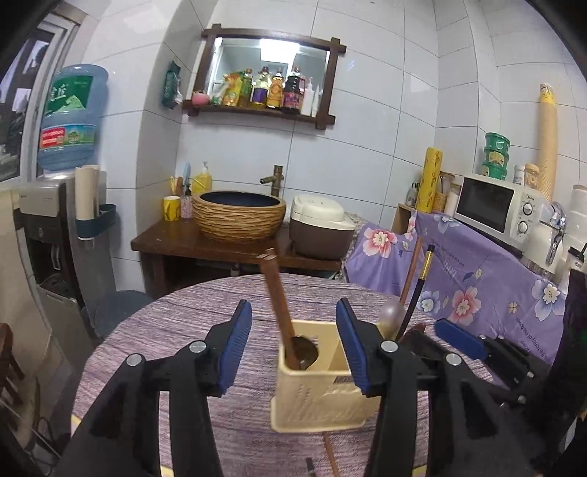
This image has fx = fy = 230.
Prompt: Between the stick at (277, 305) and the cream caddy at (319, 400), what's the distance? Report lengths in millimeters.
Response: 116

Prompt: i need the depth for pixel (268, 328)
Report lengths in millimeters.
Response: 424

Prompt: what is distance of pixel (424, 344) to the camera
Report lengths in millimeters.
Response: 123

Prompt: When you look at this photo, can you tell me which of the two, the stick at (277, 305) or pixel (387, 126), is positioned farther away from the camera that took it?
Response: pixel (387, 126)

Prompt: Is the cream caddy at (319, 400) more in the foreground than pixel (257, 374)? True or false?
Response: True

Prompt: depth of pixel (126, 137)
Report lengths in millimeters.
Response: 590

Prompt: Estimate the true distance between pixel (257, 374) and pixel (323, 215). Report lengths in millimeters.
Response: 526

